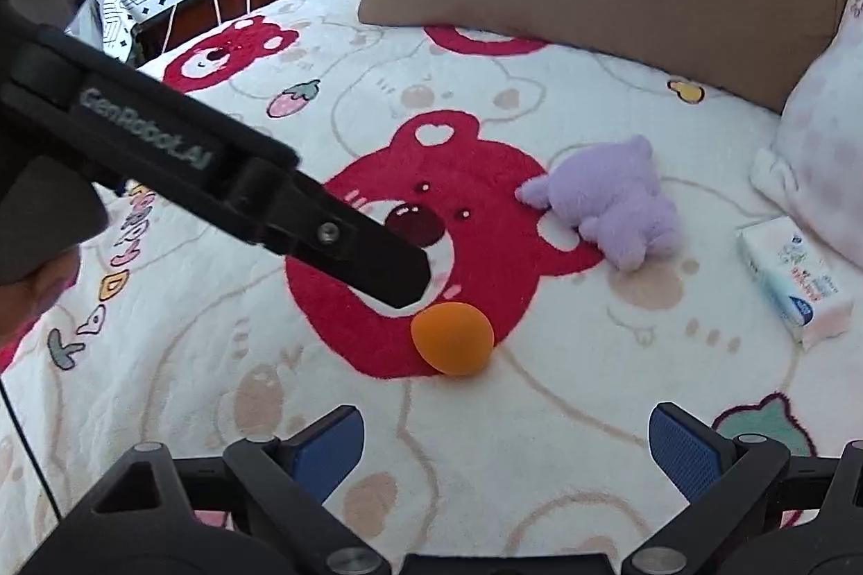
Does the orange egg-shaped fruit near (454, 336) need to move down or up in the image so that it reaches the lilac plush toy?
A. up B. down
A. up
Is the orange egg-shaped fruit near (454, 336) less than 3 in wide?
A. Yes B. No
A. Yes
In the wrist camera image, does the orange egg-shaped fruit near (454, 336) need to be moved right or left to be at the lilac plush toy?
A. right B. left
A. right
